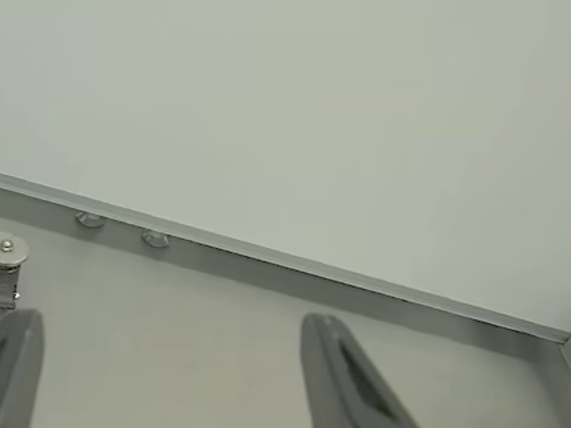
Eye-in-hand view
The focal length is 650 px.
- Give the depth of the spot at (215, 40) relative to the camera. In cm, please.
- I'd say 65.1 centimetres.
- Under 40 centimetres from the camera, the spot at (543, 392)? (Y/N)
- N
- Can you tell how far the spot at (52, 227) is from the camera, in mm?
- Somewhere near 796 millimetres.
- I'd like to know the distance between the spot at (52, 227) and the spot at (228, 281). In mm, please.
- Straight line: 240 millimetres.
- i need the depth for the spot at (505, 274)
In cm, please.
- The depth is 85.4 centimetres.
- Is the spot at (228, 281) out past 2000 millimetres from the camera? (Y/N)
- N
